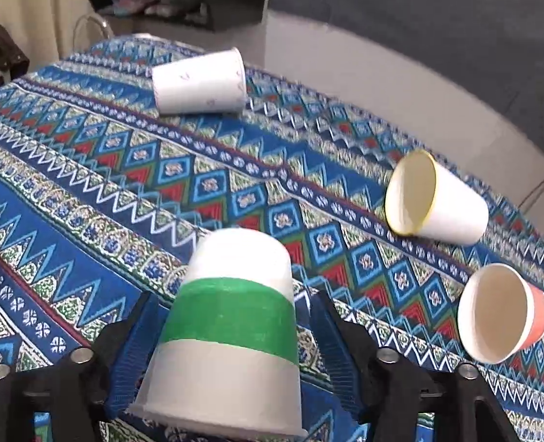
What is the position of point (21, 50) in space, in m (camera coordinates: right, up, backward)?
(-0.922, 0.670, -0.698)

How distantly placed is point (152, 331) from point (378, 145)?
1.079 feet

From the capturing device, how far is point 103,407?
0.06 meters

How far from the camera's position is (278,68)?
104.1cm

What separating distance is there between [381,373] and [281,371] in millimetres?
39

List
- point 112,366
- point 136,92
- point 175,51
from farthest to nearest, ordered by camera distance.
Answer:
point 175,51 > point 136,92 > point 112,366

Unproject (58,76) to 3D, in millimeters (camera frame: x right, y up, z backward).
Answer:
(-308, 219, -322)

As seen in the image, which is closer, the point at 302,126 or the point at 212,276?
the point at 212,276

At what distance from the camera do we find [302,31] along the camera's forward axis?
2.941 feet

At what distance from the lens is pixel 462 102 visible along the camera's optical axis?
2.578 feet

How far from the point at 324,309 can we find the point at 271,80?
1.243 ft

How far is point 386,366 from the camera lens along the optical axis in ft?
0.24

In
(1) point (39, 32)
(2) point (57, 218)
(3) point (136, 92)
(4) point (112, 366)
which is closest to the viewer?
(4) point (112, 366)

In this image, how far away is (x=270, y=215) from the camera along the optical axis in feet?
0.75

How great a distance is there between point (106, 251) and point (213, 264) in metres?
0.10

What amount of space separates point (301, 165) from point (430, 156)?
11.9cm

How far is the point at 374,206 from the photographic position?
0.873ft

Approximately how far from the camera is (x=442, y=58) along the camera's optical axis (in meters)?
0.73

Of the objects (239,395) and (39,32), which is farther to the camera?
(39,32)

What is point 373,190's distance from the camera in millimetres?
282

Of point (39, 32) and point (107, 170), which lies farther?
point (39, 32)

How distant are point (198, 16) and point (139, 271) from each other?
0.93 meters

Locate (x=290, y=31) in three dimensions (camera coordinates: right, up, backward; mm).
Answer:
(88, 672, -916)
